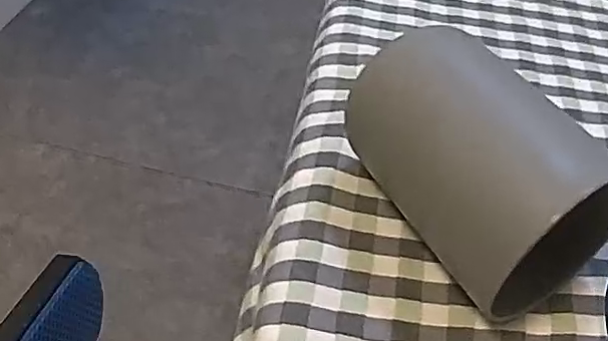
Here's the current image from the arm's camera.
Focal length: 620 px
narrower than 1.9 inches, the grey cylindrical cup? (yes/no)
No.
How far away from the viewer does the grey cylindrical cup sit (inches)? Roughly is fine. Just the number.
8
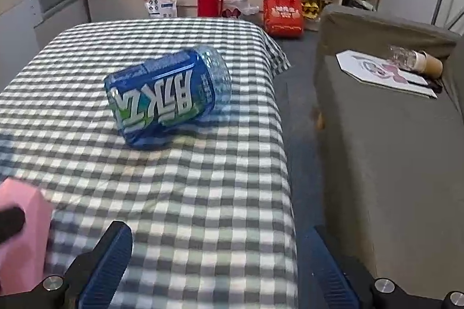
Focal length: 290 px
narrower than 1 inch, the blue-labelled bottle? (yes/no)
No.
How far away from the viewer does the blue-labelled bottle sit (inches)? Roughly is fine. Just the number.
9
